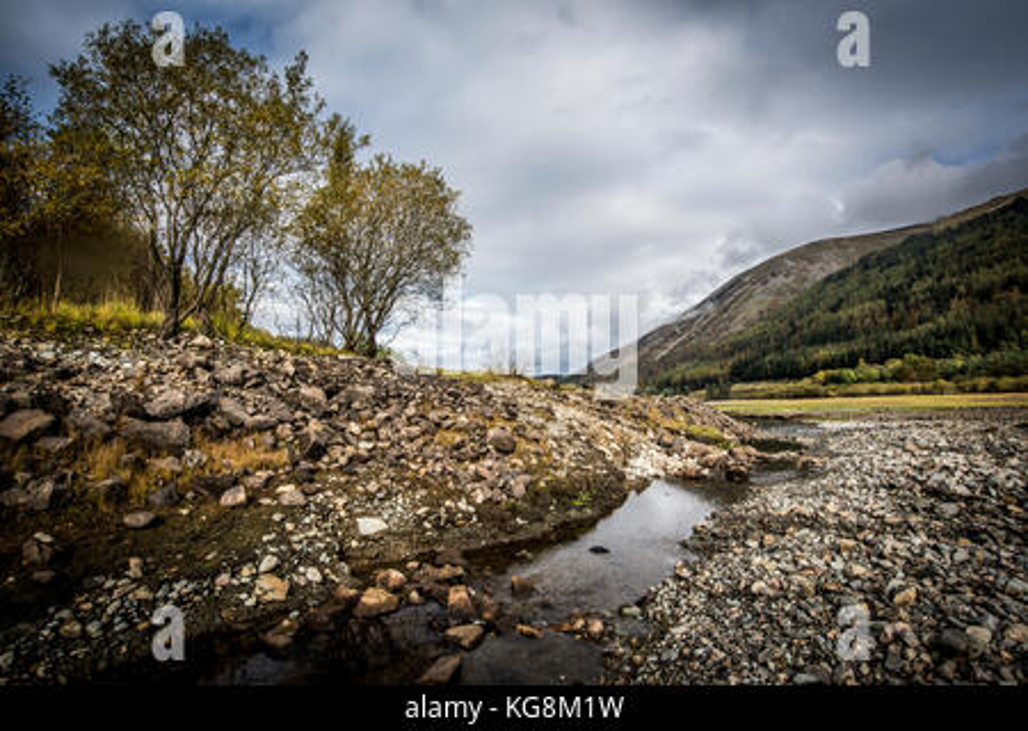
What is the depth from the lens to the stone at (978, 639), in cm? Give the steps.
Edges: (977, 625), (977, 656)
Real size across the view ≈ 31.9 cm
Size in the image = 656 - 625 = 31 px
Focal length ≈ 380 px
Distance = focal length · real size / size in the image = 380 · 31.9 / 31 = 391.0 cm
